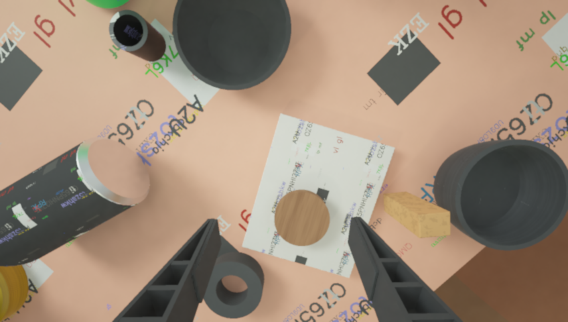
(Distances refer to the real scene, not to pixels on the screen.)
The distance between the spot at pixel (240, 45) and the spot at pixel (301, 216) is 17.1 cm.
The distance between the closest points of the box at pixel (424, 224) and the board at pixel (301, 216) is 0.8 cm.
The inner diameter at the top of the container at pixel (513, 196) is 8.6 cm.
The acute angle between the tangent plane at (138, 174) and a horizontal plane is 90°.
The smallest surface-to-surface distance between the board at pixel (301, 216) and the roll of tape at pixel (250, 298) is 1.2 cm.
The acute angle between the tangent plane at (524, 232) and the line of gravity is 3°.
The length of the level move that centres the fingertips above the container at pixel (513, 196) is 18.8 cm.
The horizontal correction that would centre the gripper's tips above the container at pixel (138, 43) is 19.0 cm.
